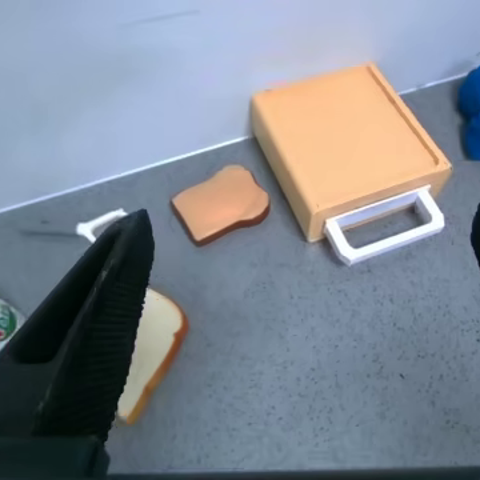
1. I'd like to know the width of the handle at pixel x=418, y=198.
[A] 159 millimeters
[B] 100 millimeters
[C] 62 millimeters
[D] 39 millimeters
C
